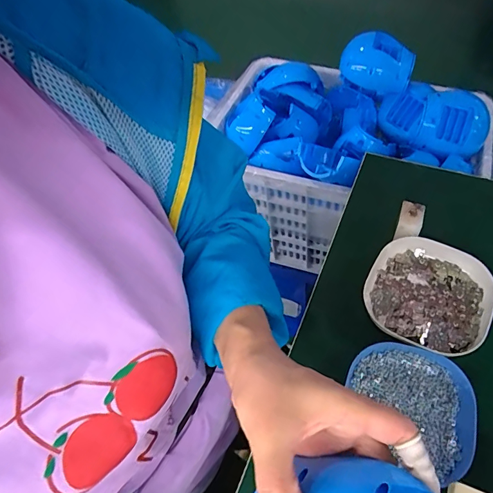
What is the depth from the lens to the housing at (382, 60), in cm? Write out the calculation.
Edge pixels: (345, 46), (409, 82)
Physical size across the line of sight ≈ 14.5 cm
Size in the image = √((409 - 345)² + (82 - 46)²) = 73 px
Focal length ≈ 390 px
Distance from the camera = focal length × physical size / size in the image = 390 × 14.5 / 73 = 77.5 cm
